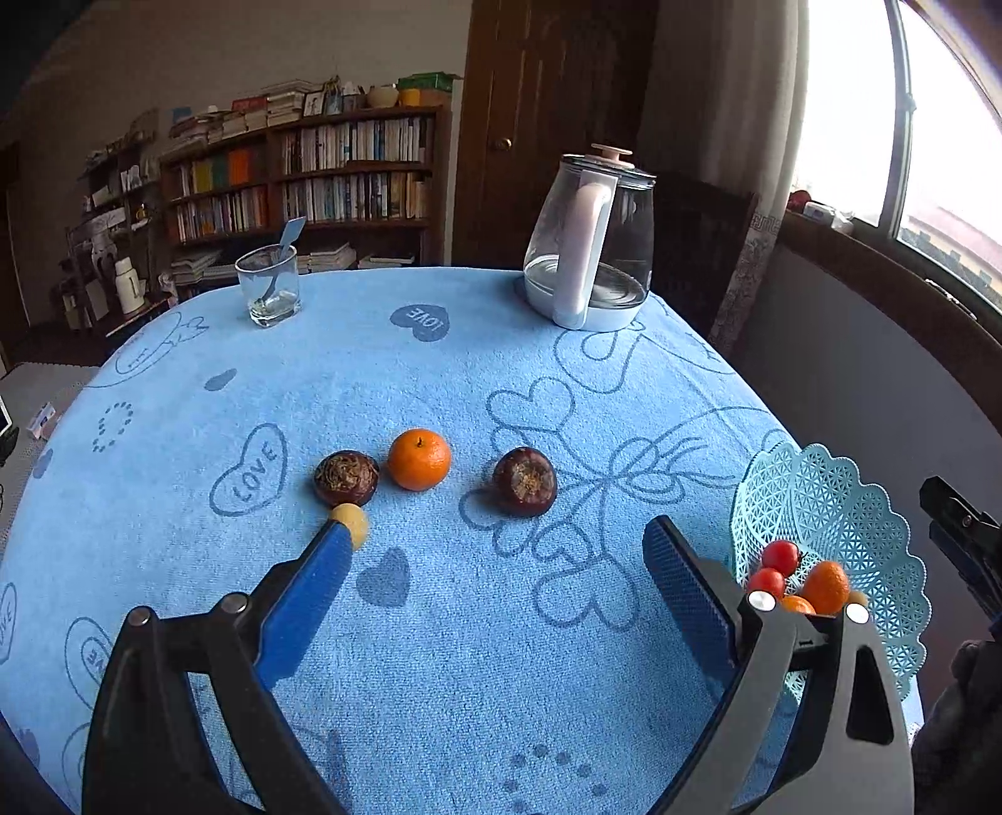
**Question:** Setting something down next to the dark brown fruit @ <523, 476> but not between the small yellow fruit @ <352, 516> and the dark brown fruit @ <523, 476>, which side of the dark brown fruit @ <523, 476> should it go, left or right?
(A) right
(B) left
**Answer:** (A) right

**Question:** If I tell a helper to swap the small yellow fruit @ <352, 516> with the dark brown fruit @ <523, 476>, in which direction would they carry the dark brown fruit @ <523, 476> across the image, left or right?
(A) right
(B) left
**Answer:** (B) left

